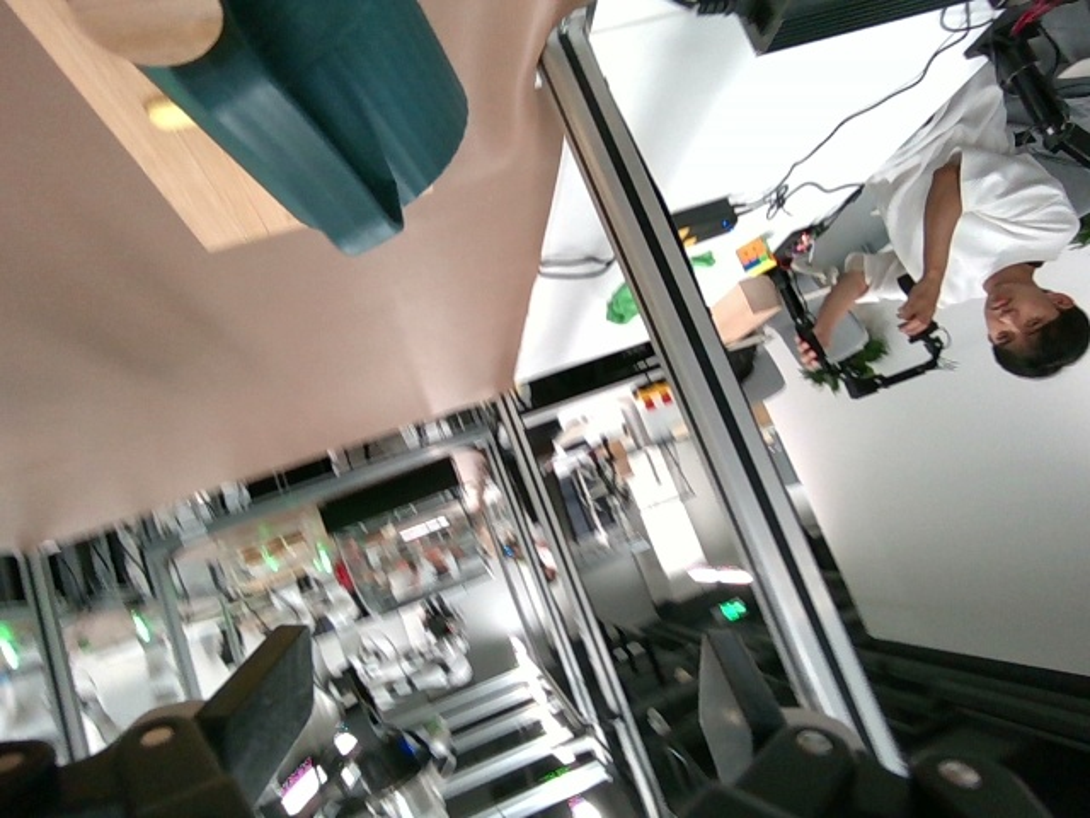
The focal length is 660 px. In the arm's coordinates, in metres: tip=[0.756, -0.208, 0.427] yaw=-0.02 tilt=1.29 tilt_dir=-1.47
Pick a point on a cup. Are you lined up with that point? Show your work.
Cup: pixel (324, 103)
Where the gripper would land if it went straight down: (345, 237)
Error right in the image ≈ 0.009 m (measured in the arm's xy plane; from this camera angle, the point appears left of the landing spot)
Error up in the image ≈ 0.017 m
Image right, in the arm's axes = (cos(yaw), sin(yaw)) = (cos(-0.02), sin(-0.02)) = (1.000, -0.020)
Image up, in the arm's axes = (-sin(yaw), cos(yaw)) = (0.020, 1.000)
Move = error right × image right + error up × image up = 0.009 × (1.000, -0.020) + 0.017 × (0.020, 1.000) = (0.009, 0.017) m
Target = tip + move = (0.756, -0.208) + (0.009, 0.017) = (0.765, -0.191) m
Distance to move = √(0.009² + 0.017²) = 0.019 m
Lined up (within 0.02 m)? 0.019 < 0.02, so yes
